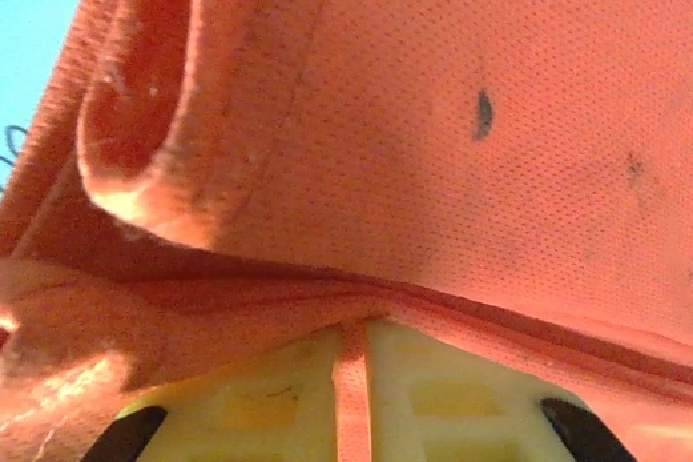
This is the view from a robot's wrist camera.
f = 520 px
What lateral offset separates the t-shirt at (471, 79) from the gripper's fingertips? Report lengths in millimetres. A rough figure will do. Number only. Use signs: + is right.
18
What's the forward offset of the t-shirt at (471, 79) from the fingertips along the tool axis? Report lengths in millimetres. A rough figure will do. Number only.
8
Which way, up or down in its own camera frame, should the end effector shift to point directly at the t-shirt at (471, 79)?
up
